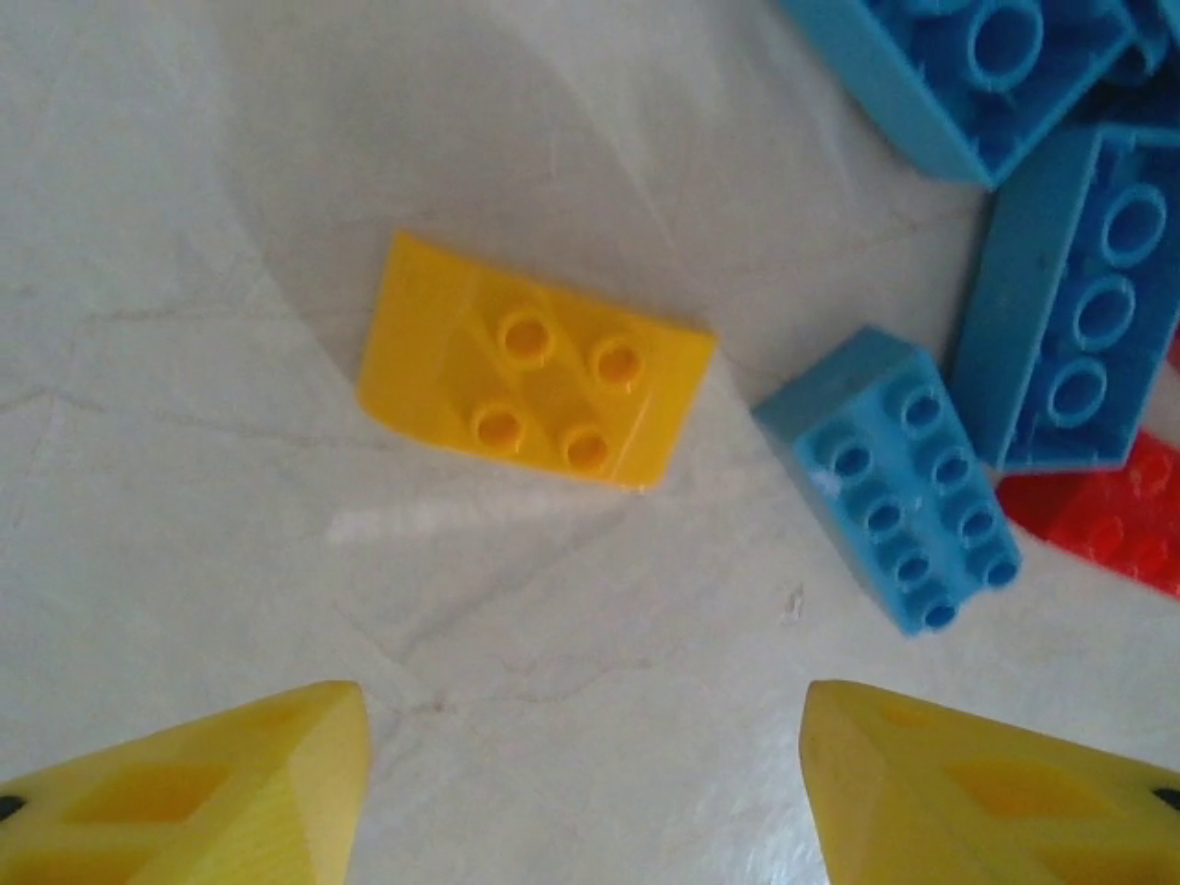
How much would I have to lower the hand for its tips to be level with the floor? 65 mm.
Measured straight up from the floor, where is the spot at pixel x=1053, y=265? 23 mm.
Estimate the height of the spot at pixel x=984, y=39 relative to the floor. 18 mm.
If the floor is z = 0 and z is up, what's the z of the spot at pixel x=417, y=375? 16 mm.
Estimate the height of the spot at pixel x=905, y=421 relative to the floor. 23 mm.
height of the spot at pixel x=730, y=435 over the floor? 0 mm.
